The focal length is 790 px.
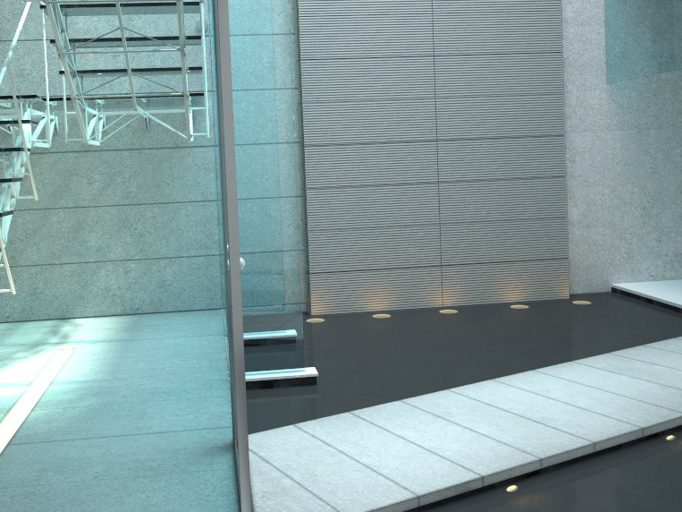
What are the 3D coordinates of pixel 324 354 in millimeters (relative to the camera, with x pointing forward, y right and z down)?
(4718, -102, 572)

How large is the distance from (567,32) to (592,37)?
8.2 inches

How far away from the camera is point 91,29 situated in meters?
5.51

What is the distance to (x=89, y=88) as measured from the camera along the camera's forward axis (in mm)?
5558

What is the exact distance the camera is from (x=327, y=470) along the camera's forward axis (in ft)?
9.31

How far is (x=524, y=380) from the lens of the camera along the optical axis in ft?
12.6

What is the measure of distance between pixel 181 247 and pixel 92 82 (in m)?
1.36

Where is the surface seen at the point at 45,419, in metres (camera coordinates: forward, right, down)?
(3.47, -1.30, 0.71)

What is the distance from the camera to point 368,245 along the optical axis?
19.2ft

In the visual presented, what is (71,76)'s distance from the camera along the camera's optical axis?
4609 mm

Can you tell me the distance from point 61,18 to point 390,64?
2.54 meters

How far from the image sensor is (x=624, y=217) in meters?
6.38

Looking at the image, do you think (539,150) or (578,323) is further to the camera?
(539,150)

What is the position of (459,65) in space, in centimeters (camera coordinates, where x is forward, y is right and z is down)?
(583, 88, -141)

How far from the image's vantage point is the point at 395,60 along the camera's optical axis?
575 cm

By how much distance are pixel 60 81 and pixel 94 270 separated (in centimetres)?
139

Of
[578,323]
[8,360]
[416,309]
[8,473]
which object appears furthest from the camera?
[416,309]

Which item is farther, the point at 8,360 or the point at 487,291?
the point at 487,291

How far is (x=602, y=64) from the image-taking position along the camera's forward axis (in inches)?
244

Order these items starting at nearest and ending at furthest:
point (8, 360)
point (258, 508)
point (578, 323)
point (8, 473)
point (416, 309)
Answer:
point (258, 508), point (8, 473), point (8, 360), point (578, 323), point (416, 309)

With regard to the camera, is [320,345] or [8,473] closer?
[8,473]

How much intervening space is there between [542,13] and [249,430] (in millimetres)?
4016

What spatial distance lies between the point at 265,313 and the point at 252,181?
68 centimetres
